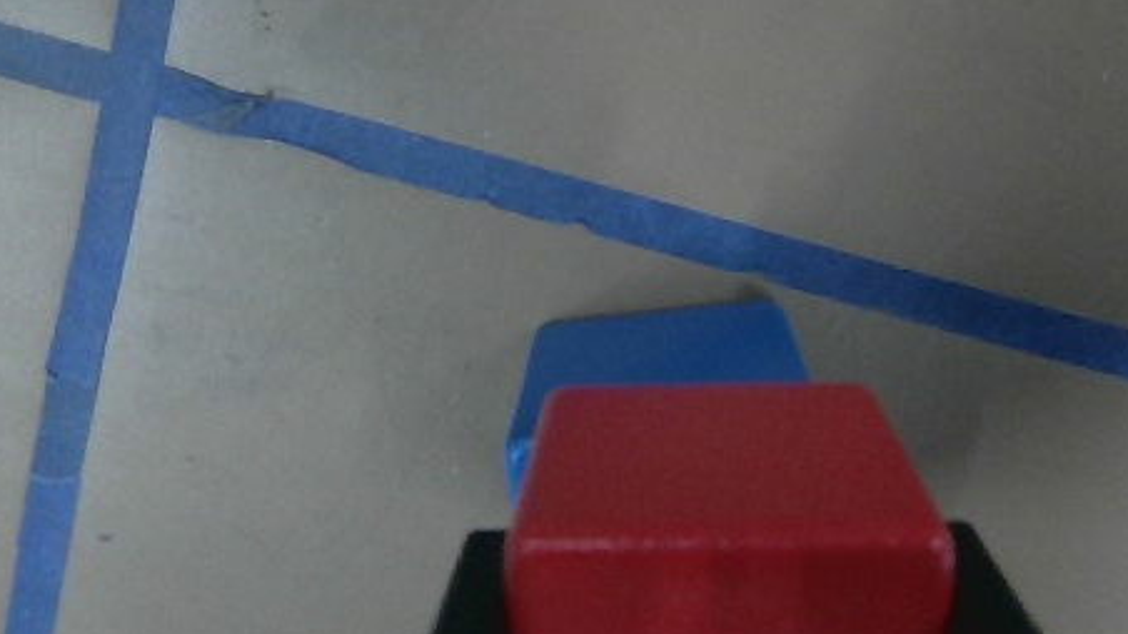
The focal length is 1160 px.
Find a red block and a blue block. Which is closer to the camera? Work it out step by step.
Red block: at (732, 557), depth ≈ 12.9 cm
Blue block: at (727, 343), depth ≈ 20.5 cm
Comparison: 12.9 < 20.5
Closer to the camera: red block
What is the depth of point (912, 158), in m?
0.22
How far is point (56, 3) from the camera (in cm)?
21.1
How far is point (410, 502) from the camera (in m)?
0.23
